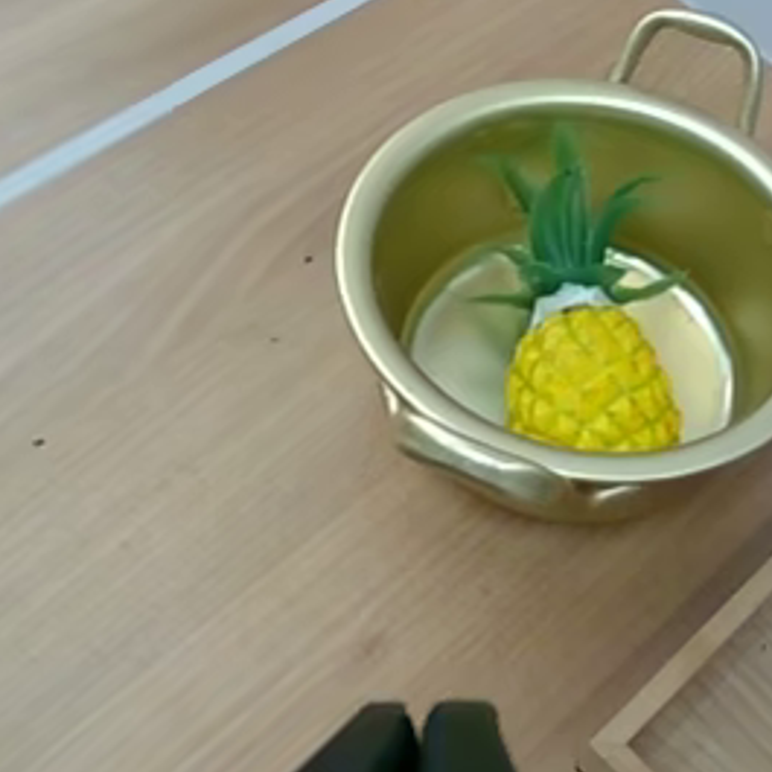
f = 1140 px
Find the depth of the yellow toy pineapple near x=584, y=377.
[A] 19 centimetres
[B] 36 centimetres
B
